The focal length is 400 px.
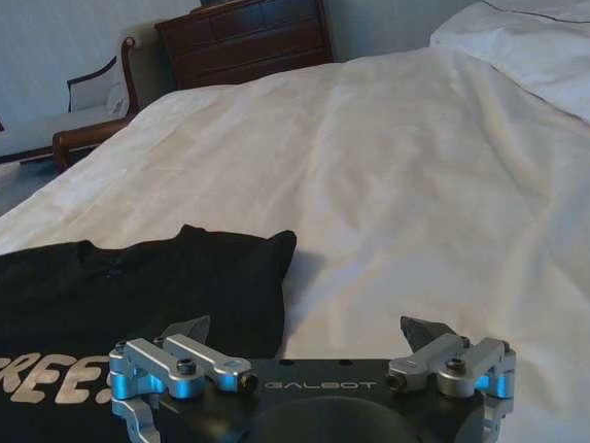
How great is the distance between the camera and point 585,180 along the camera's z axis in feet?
1.40

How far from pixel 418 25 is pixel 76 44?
9.023ft

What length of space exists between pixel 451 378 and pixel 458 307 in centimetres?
22.7

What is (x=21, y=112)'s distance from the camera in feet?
12.16

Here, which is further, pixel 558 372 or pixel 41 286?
pixel 41 286

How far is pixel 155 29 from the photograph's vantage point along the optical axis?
277.1cm

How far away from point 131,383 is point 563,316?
0.30m

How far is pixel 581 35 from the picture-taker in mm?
652

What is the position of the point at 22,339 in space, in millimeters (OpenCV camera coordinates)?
(-282, 122, 405)

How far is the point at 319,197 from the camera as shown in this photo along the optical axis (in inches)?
21.08

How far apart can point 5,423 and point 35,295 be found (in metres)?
0.18

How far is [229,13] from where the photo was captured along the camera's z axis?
104.87 inches

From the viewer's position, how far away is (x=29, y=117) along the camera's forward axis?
12.227 feet

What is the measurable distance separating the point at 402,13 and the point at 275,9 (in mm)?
983

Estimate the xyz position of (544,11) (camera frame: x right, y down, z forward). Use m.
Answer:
(0.547, -0.461, 0.901)

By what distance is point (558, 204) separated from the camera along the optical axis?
1.337 feet

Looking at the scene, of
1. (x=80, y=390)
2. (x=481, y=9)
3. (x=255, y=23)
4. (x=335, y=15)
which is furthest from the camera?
(x=335, y=15)

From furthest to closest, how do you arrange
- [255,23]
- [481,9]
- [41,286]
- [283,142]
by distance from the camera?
[255,23]
[481,9]
[283,142]
[41,286]

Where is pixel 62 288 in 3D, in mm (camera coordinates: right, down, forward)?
(-275, 80, 467)

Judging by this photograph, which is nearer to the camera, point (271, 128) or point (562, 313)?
point (562, 313)

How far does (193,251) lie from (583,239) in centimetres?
39.5

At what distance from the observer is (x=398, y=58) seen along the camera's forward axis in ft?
3.97

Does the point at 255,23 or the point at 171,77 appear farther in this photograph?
the point at 171,77
